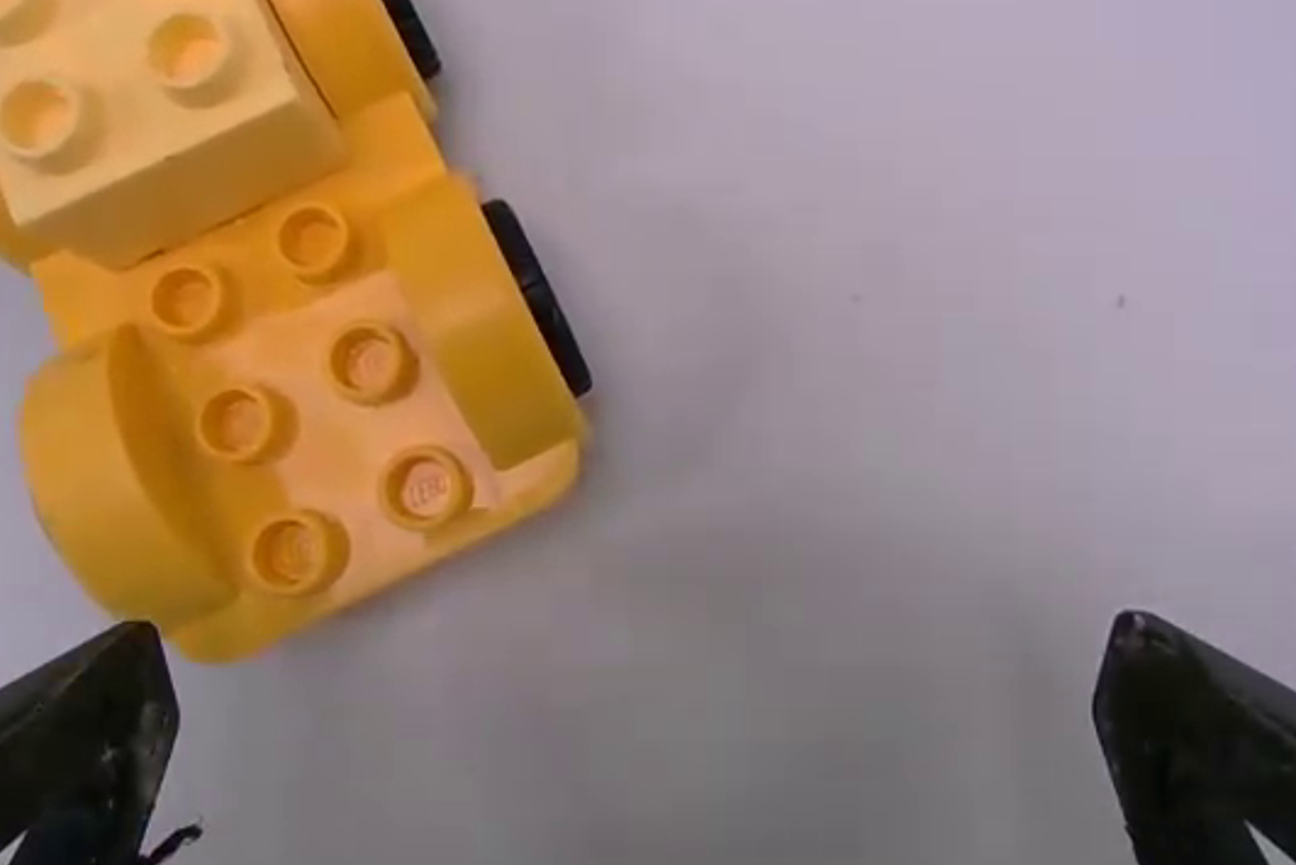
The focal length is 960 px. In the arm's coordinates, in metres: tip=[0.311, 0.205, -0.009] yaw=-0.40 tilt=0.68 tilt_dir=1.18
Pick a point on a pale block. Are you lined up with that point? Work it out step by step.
Pale block: at (142, 45)
Where the gripper would land if lowered vertically: (642, 644)
Offset right in the image ≈ -0.049 m
Offset up in the image ≈ 0.063 m
Image right, in the arm's axes = (cos(yaw), sin(yaw)) = (cos(-0.40), sin(-0.40)) = (0.921, -0.389)
Image up, in the arm's axes = (-sin(yaw), cos(yaw)) = (0.389, 0.921)
Move = offset right * image right + offset up * image up = -0.049 * (0.921, -0.389) + 0.063 * (0.389, 0.921) = (-0.021, 0.077) m
Target = tip + move = (0.311, 0.205) + (-0.021, 0.077) = (0.290, 0.282) m
Distance to move = sqrt((-0.021)^2 + 0.077^2) = 0.080 m
Lined up (within 0.02 m)? 0.080 >= 0.02, so no
